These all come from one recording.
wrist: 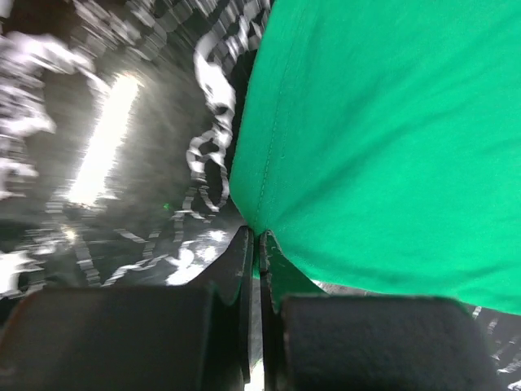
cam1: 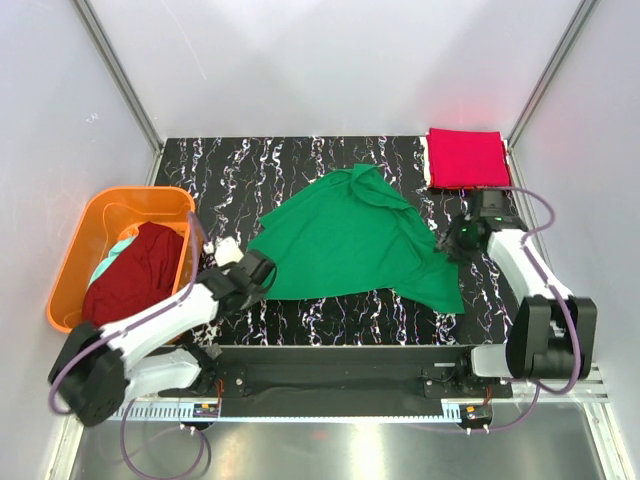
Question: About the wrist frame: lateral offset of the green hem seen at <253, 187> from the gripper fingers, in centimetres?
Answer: left: 0.3 centimeters

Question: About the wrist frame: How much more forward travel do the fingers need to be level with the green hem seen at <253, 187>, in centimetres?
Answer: roughly 3.8 centimeters

